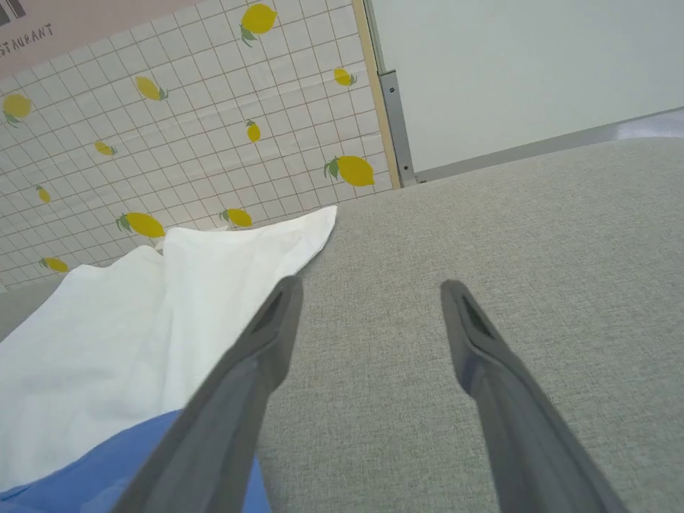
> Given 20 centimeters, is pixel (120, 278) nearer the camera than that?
No
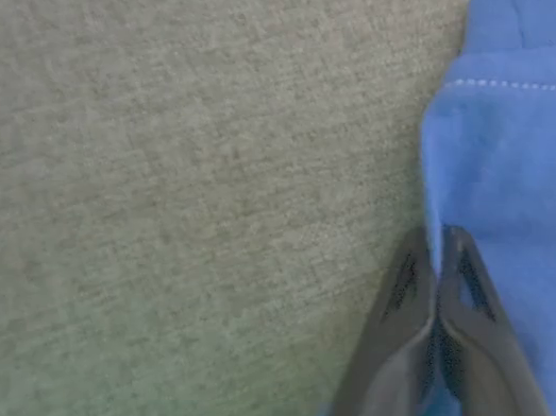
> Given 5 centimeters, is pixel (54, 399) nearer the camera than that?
No
